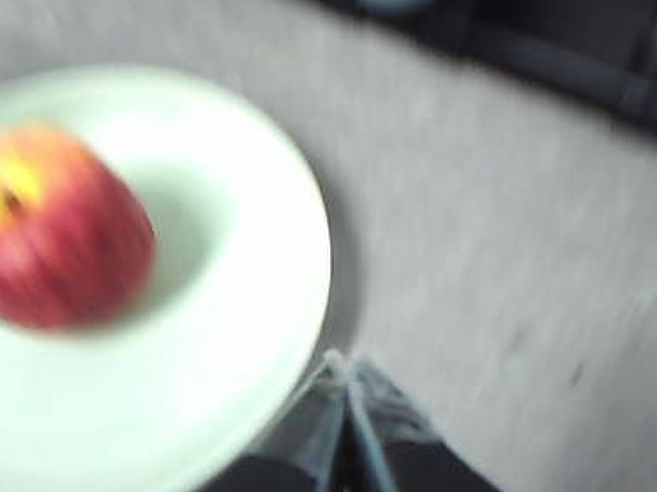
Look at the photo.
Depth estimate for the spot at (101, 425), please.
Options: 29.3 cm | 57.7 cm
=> 29.3 cm
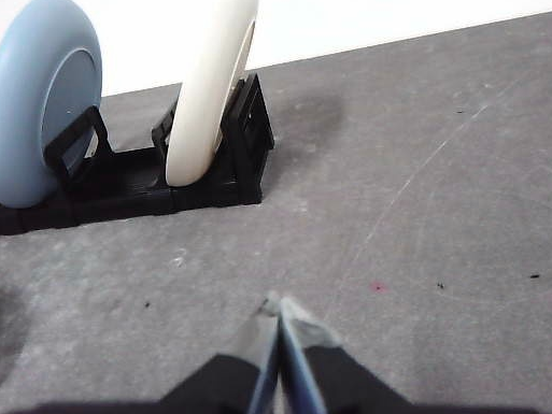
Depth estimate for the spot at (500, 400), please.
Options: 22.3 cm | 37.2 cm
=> 22.3 cm
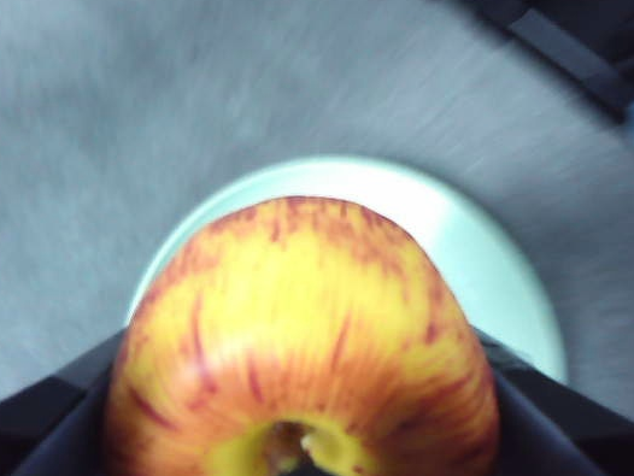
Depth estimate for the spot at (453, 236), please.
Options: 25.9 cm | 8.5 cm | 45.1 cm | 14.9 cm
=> 25.9 cm
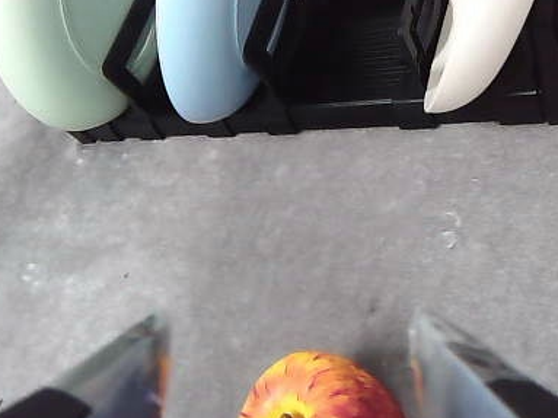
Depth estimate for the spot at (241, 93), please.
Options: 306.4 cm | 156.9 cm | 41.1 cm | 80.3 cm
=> 41.1 cm
